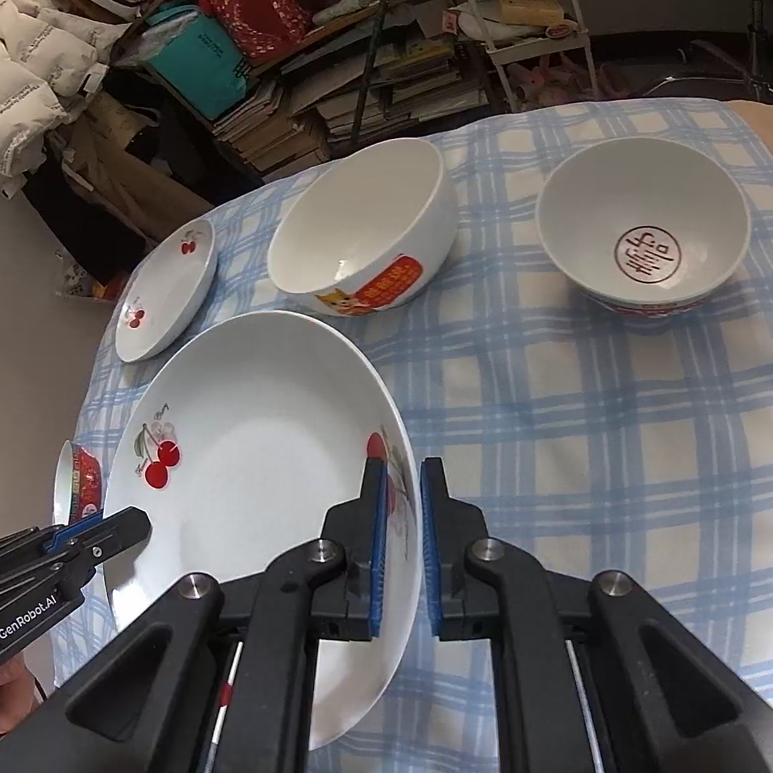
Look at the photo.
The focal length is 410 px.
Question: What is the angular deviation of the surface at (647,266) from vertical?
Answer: 81°.

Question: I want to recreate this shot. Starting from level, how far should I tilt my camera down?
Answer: 55°.

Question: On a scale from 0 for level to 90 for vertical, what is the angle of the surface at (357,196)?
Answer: 58°.

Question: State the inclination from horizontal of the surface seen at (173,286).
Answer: 4°.

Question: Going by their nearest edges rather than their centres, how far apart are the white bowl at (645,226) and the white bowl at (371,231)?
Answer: 4.8 cm.

